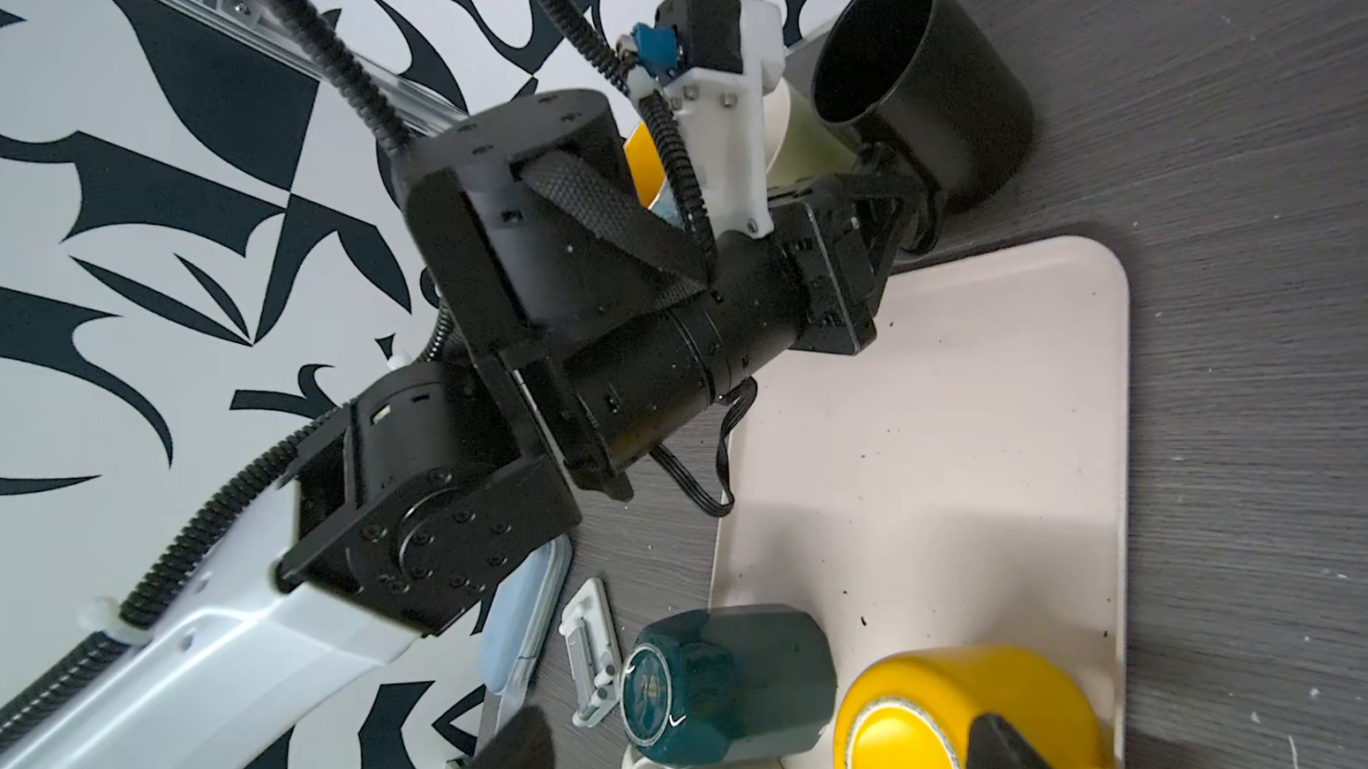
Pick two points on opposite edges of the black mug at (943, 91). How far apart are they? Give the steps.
Real size ≈ 12.4 cm
Endpoints: (838, 17), (1026, 150)
Size in the image = sqrt((1026 - 838)^2 + (150 - 17)^2) = 230 px
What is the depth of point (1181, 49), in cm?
29.6
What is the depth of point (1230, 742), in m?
0.231
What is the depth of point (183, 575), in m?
0.201
